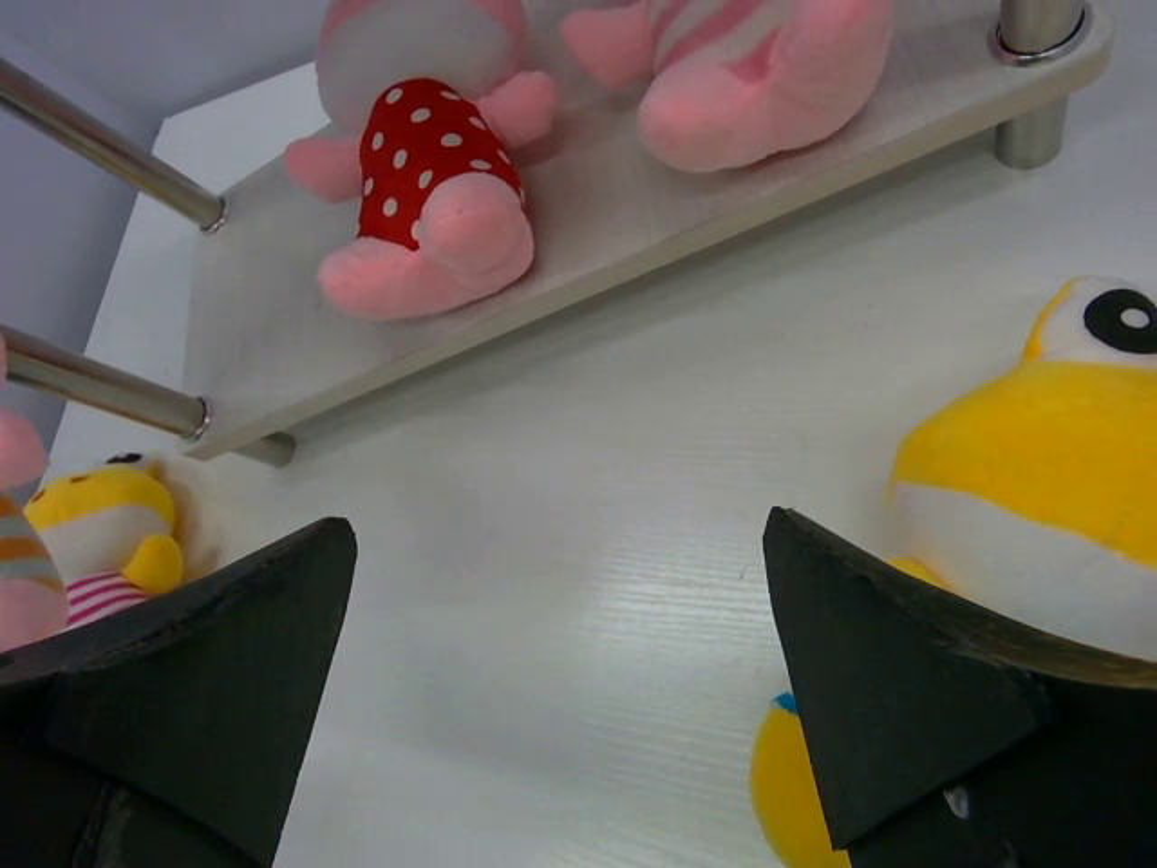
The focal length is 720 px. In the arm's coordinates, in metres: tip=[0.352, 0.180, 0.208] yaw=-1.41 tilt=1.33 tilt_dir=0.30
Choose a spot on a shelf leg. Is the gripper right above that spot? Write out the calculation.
Shelf leg: at (1038, 31)
Spot straight below the gripper: (790, 645)
Gap right in the picture ≈ 0.134 m
Gap up in the picture ≈ 0.188 m
Picture right, in the arm's axes = (cos(yaw), sin(yaw)) = (cos(-1.41), sin(-1.41)) = (0.160, -0.987)
Picture up, in the arm's axes = (-sin(yaw), cos(yaw)) = (0.987, 0.160)
Move = gap right × picture right + gap up × picture up = 0.134 × (0.160, -0.987) + 0.188 × (0.987, 0.160) = (0.207, -0.102) m
Target = tip + move = (0.352, 0.180) + (0.207, -0.102) = (0.559, 0.078) m
Distance to move = √(0.207² + (-0.102)²) = 0.231 m
Lined up (within 0.02 m)? 0.231 ≥ 0.02, so no
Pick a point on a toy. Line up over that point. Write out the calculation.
Toy: at (427, 91)
Spot straight below the gripper: (790, 645)
Gap right in the picture ≈ -0.088 m
Gap up in the picture ≈ 0.218 m
Picture right, in the arm's axes = (cos(yaw), sin(yaw)) = (cos(-1.41), sin(-1.41)) = (0.160, -0.987)
Picture up, in the arm's axes = (-sin(yaw), cos(yaw)) = (0.987, 0.160)
Move = gap right × picture right + gap up × picture up = -0.088 × (0.160, -0.987) + 0.218 × (0.987, 0.160) = (0.201, 0.122) m
Target = tip + move = (0.352, 0.180) + (0.201, 0.122) = (0.553, 0.302) m
Distance to move = √(0.201² + 0.122²) = 0.235 m
Lined up before moving (within 0.02 m)? 0.235 ≥ 0.02, so no
